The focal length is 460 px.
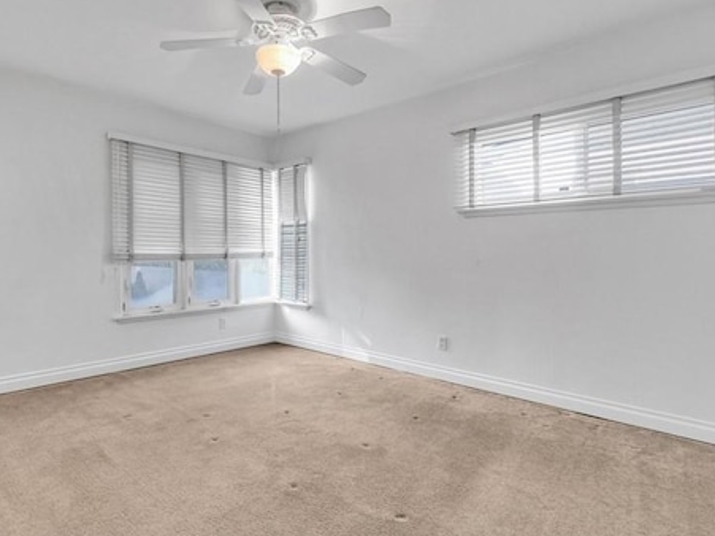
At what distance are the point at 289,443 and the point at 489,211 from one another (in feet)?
7.80

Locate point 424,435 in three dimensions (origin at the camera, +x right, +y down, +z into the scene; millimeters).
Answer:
(391, 1027, 2921)

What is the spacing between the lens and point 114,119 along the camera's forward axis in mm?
3946

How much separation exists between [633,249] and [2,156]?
4646 millimetres

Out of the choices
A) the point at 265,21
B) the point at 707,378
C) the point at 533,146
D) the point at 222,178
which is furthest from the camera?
the point at 222,178

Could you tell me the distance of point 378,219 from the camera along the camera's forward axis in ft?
15.0

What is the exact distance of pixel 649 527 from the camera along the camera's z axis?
209 cm

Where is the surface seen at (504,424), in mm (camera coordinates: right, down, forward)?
(944, 1020, 3177)

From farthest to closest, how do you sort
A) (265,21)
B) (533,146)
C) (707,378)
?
(533,146)
(707,378)
(265,21)

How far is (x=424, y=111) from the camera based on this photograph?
4.21 metres

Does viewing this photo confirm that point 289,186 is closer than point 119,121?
No

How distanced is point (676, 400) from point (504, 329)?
110 cm

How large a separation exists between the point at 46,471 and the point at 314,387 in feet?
6.59

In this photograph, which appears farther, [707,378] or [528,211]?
[528,211]

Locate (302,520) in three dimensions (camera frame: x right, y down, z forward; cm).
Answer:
(-25, 107, 195)

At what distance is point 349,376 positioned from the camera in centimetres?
416

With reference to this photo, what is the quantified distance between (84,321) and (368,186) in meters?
2.96

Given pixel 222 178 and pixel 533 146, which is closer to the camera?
pixel 533 146

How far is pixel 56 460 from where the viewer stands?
2.32 m

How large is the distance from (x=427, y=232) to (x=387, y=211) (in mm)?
484

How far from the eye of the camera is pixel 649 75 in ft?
10.2

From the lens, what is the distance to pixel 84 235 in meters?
3.78

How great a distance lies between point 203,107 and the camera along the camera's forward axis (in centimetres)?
432
